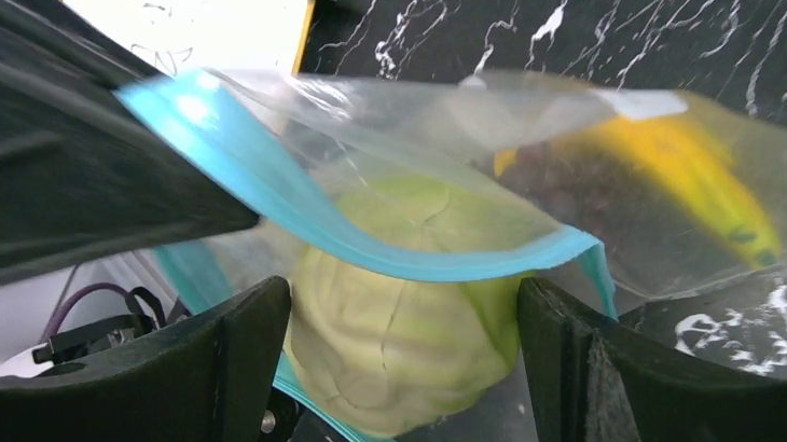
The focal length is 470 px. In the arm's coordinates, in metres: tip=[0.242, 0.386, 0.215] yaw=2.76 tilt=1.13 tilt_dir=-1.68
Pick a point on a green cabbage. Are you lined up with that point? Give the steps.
Green cabbage: pixel (402, 314)
Spot straight below the gripper: (402, 286)
Gap right in the picture ~ 0.010 m
Gap up in the picture ~ -0.009 m
Picture right, in the arm's axes = (cos(yaw), sin(yaw)) = (cos(2.76), sin(2.76)) = (-0.928, 0.372)
Picture up, in the arm's axes = (-sin(yaw), cos(yaw)) = (-0.372, -0.928)
Move = gap right * picture right + gap up * picture up = 0.010 * (-0.928, 0.372) + (-0.009) * (-0.372, -0.928) = (-0.006, 0.012) m
Goal = tip + move = (0.242, 0.386) + (-0.006, 0.012) = (0.236, 0.398) m
Length of the move = sqrt((-0.006)**2 + 0.012**2) = 0.013 m
Lined up (within 0.02 m)? 0.013 < 0.02, so yes
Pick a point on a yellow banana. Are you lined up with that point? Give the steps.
Yellow banana: pixel (694, 184)
Spot straight below the gripper: (402, 286)
Gap right in the picture ~ 0.089 m
Gap up in the picture ~ 0.067 m
Picture right, in the arm's axes = (cos(yaw), sin(yaw)) = (cos(2.76), sin(2.76)) = (-0.928, 0.372)
Picture up, in the arm's axes = (-sin(yaw), cos(yaw)) = (-0.372, -0.928)
Move = gap right * picture right + gap up * picture up = 0.089 * (-0.928, 0.372) + 0.067 * (-0.372, -0.928) = (-0.108, -0.029) m
Goal = tip + move = (0.242, 0.386) + (-0.108, -0.029) = (0.134, 0.357) m
Length of the move = sqrt((-0.108)**2 + (-0.029)**2) = 0.112 m
Lined up (within 0.02 m)? 0.112 >= 0.02, so no
